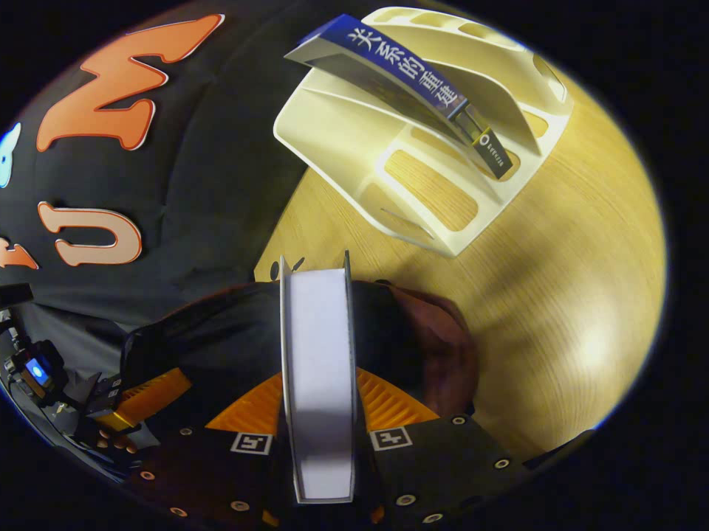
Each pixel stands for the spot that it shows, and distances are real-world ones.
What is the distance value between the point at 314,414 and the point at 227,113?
0.47m

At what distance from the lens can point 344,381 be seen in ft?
0.33

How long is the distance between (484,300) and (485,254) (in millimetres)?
53

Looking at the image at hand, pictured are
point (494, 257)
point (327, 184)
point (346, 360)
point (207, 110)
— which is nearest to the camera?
point (346, 360)

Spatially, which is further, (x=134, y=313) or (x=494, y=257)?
(x=134, y=313)

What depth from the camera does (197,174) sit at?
35.7 centimetres

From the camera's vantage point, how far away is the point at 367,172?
333 mm

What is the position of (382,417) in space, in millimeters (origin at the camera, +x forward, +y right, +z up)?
(84, 16, -74)

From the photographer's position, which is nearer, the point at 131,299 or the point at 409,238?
the point at 409,238

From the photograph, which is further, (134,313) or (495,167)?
(134,313)

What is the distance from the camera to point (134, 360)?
0.09 m

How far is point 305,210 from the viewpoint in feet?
1.67

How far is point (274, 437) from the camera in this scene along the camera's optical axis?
0.06m

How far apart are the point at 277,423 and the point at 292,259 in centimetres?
48.3

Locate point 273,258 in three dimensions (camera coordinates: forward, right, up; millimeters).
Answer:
(610, -215, 22)

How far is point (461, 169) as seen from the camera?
0.24 metres

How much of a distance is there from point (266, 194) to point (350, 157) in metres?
0.28

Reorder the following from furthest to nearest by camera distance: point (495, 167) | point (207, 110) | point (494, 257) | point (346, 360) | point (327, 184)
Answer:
point (327, 184)
point (207, 110)
point (494, 257)
point (495, 167)
point (346, 360)

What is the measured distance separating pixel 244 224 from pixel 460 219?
0.49 metres

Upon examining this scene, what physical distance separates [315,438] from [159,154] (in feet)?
1.61

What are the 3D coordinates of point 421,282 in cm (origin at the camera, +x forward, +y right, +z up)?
(28.1, 8.2, -2.3)

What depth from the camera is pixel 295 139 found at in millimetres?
251

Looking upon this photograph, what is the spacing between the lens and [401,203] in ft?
0.98
